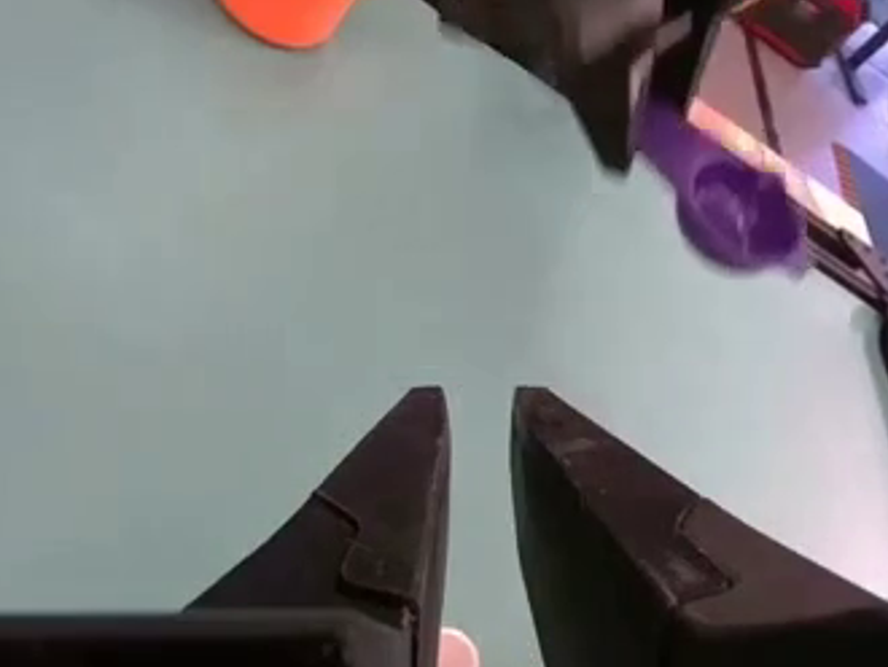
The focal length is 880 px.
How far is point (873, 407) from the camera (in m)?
0.640
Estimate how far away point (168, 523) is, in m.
0.315
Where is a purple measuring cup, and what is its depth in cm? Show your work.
Position in the image: (738, 219)
Opposite edges: (643, 155), (805, 256)
Apparent size = sqrt((805 - 643)**2 + (256 - 155)**2) = 191 px
Actual size ~ 7.4 cm
Depth = focal length * actual size / apparent size = 880 * 7.4 / 191 = 34.1 cm
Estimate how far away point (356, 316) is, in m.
0.426
